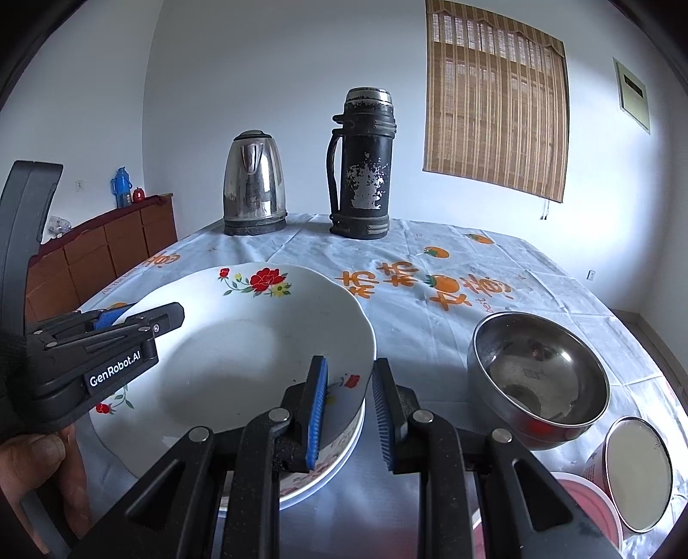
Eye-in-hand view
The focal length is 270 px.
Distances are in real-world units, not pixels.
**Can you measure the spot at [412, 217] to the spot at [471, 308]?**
157.0 cm

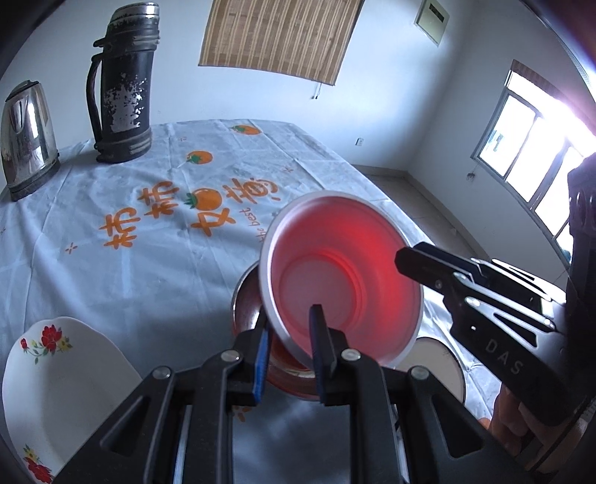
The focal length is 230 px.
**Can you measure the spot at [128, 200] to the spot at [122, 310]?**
18.2 cm

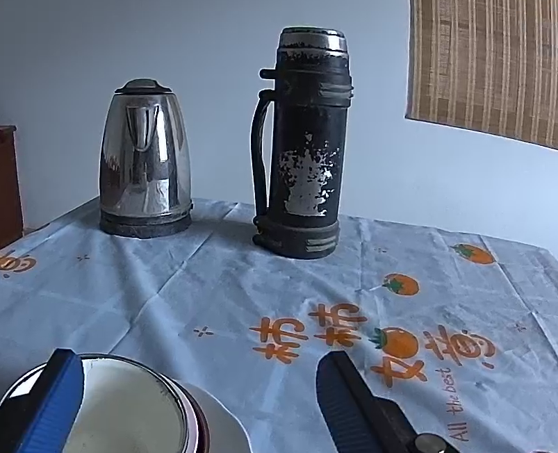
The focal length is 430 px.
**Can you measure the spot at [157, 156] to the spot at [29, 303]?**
30.8 cm

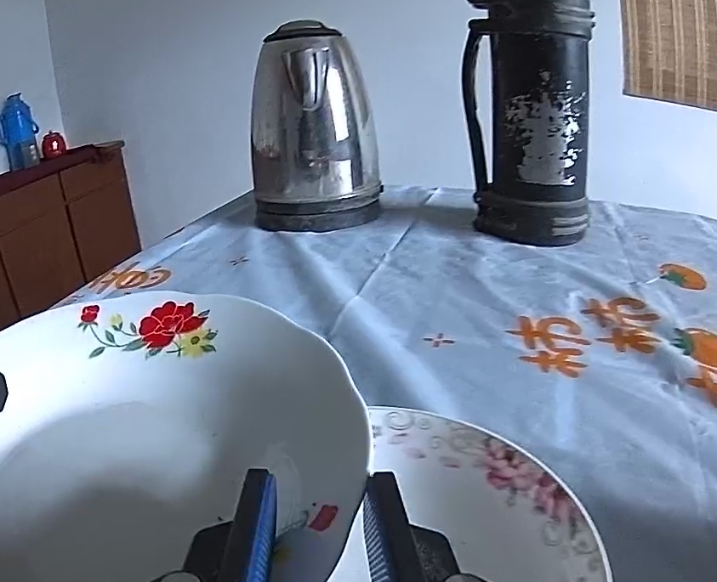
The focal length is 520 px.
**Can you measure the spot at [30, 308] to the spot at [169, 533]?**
214.7 cm

